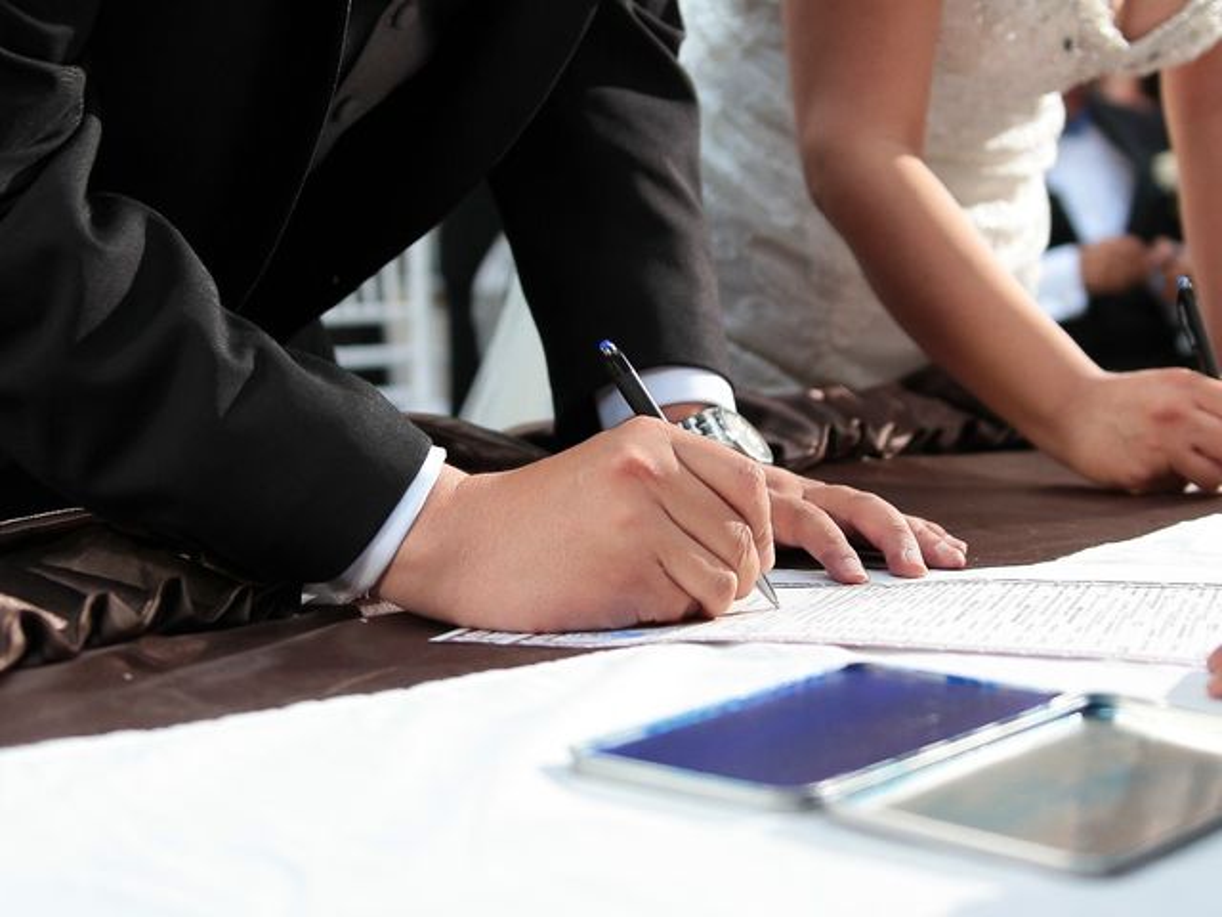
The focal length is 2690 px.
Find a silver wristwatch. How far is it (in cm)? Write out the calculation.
Location: (730, 432)
Edges: (692, 415), (770, 451)
Apparent span = sqrt((770 - 692)^2 + (451 - 415)^2) = 86 px
True span: about 4.3 cm
Depth = focal length * true span / apparent span = 2690 * 4.3 / 86 = 134.5 cm
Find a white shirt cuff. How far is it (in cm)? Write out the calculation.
Location: (382, 539)
Edges: (335, 602), (443, 449)
Apparent span = sqrt((443 - 335)^2 + (602 - 449)^2) = 187 px
True span: about 7.8 cm
Depth = focal length * true span / apparent span = 2690 * 7.8 / 187 = 112.2 cm
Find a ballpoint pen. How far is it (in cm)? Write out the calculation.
Location: (652, 409)
Edges: (602, 342), (779, 606)
Apparent span = sqrt((779 - 602)^2 + (606 - 342)^2) = 318 px
True span: about 14.3 cm
Depth = focal length * true span / apparent span = 2690 * 14.3 / 318 = 121.0 cm
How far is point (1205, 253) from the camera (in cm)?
187.2
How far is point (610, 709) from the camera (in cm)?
95.6
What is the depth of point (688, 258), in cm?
139.0
